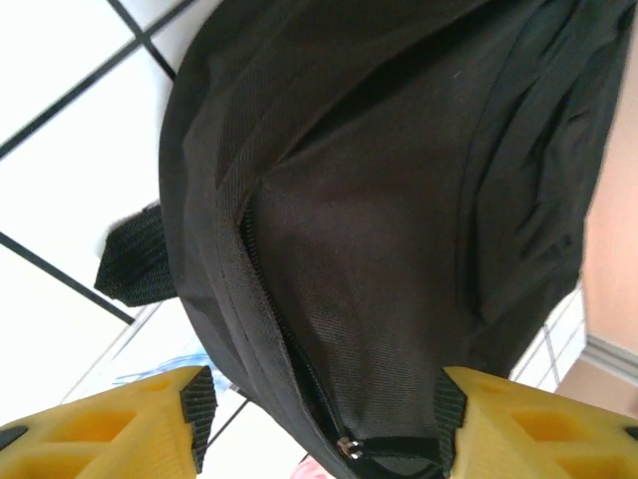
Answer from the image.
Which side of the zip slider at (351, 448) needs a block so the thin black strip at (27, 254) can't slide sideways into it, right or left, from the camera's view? left
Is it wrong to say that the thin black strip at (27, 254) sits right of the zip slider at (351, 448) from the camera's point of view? yes
